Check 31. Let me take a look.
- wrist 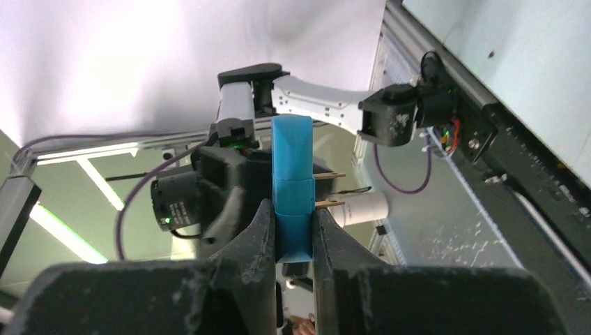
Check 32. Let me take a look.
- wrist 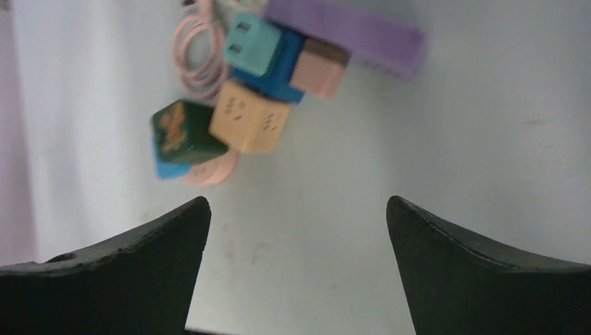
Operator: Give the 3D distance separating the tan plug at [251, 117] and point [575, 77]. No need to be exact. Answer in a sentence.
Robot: The tan plug at [251, 117] and point [575, 77] sit about 0.26 meters from each other.
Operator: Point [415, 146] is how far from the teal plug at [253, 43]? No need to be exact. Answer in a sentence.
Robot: Measured point to point, the teal plug at [253, 43] and point [415, 146] are 0.17 meters apart.
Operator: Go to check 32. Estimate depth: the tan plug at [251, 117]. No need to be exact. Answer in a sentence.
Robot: Looking through the camera, the tan plug at [251, 117] is about 0.28 meters away.
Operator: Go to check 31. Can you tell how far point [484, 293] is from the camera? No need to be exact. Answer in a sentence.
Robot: Seen from the camera, point [484, 293] lies at a depth of 0.03 meters.
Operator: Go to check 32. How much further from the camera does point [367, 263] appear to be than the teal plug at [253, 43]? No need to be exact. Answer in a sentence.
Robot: From the camera, point [367, 263] is more distant than the teal plug at [253, 43] by 0.06 meters.
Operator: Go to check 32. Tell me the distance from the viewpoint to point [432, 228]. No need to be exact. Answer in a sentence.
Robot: Point [432, 228] sits 0.10 meters from the camera.
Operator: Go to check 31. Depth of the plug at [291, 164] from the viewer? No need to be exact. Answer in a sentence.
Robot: The camera's distance to the plug at [291, 164] comes out to 0.12 meters.
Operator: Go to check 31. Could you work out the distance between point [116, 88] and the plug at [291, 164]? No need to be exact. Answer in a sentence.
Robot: The 3D distance between point [116, 88] and the plug at [291, 164] comes to 0.73 meters.
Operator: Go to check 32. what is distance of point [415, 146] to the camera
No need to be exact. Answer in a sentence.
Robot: As far as I can tell, point [415, 146] is 0.27 meters from the camera.
